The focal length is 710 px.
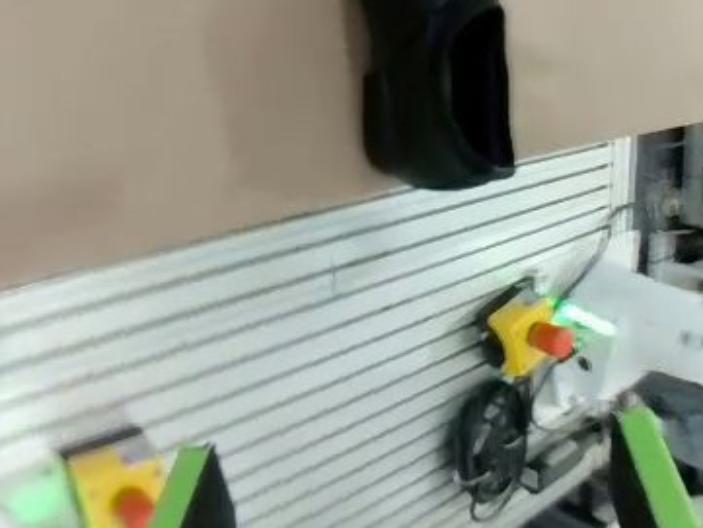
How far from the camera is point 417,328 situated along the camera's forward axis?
2.511 ft

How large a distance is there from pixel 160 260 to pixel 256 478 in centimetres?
25.0

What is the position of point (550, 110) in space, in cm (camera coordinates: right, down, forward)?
(17.6, -13.7, 60.4)

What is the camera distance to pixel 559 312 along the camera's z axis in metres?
0.883

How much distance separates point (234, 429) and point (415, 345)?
228 millimetres

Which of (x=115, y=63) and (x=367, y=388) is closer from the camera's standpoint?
(x=115, y=63)

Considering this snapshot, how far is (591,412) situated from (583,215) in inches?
12.91

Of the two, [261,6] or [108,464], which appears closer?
[261,6]

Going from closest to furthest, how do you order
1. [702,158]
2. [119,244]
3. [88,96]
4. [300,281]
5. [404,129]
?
[88,96]
[119,244]
[404,129]
[300,281]
[702,158]

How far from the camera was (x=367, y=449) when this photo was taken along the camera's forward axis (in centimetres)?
76.5

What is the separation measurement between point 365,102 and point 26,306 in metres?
0.296

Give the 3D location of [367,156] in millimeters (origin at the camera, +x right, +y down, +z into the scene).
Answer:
(10, -74, 488)

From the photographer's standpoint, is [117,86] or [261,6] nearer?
[117,86]

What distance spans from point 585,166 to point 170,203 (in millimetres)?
632

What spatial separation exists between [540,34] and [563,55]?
0.130 feet

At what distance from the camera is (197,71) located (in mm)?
397

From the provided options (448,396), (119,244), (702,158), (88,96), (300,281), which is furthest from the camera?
(702,158)

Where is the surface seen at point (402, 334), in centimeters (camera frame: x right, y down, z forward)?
(5.4, 7.5, 75.2)

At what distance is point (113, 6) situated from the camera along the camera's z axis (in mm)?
355

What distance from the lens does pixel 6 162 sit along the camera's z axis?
0.342 meters

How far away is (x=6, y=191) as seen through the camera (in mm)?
346

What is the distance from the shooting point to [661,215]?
255.4cm

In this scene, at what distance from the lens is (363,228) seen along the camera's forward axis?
0.685 meters
